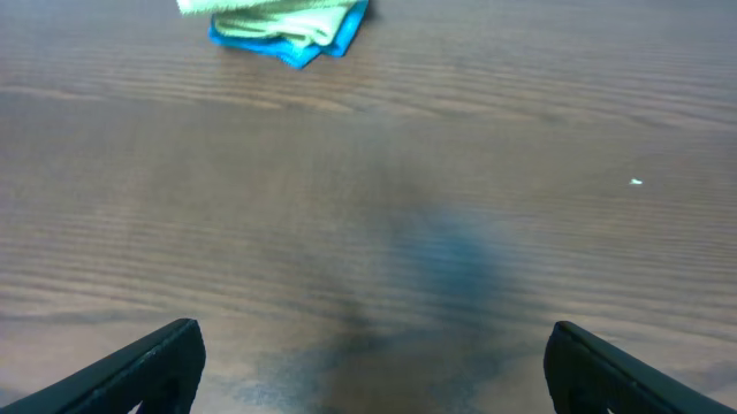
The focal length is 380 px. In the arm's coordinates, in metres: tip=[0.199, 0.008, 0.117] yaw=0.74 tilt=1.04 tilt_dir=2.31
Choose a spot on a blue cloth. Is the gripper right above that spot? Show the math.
Blue cloth: at (297, 56)
Where the gripper would land: (365, 402)
Error right in the image: about -0.070 m
Error up in the image: about 0.286 m
Image right, in the arm's axes = (cos(yaw), sin(yaw)) = (cos(0.74), sin(0.74)) = (0.738, 0.674)
Image up, in the arm's axes = (-sin(yaw), cos(yaw)) = (-0.674, 0.738)
Move = error right * image right + error up * image up = -0.070 * (0.738, 0.674) + 0.286 * (-0.674, 0.738) = (-0.244, 0.164) m
New position = tip + move = (0.199, 0.008) + (-0.244, 0.164) = (-0.045, 0.172) m
Length of the move = sqrt((-0.244)^2 + 0.164^2) = 0.294 m
Lined up (within 0.02 m)? 0.294 >= 0.02, so no
